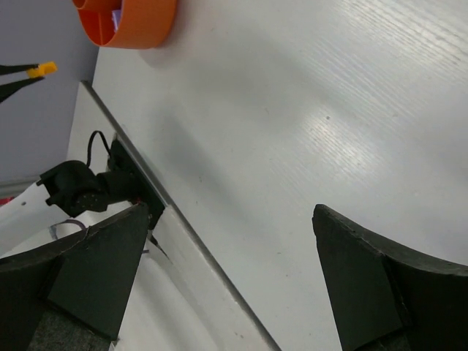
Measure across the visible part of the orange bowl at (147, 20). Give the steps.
Actual size ~ 13.9 cm
Edges: (82, 24), (172, 24)
Size in the image = 172 - 82 = 90 px
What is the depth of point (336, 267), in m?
0.113
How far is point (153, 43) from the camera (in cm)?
43.2
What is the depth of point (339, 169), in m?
0.297
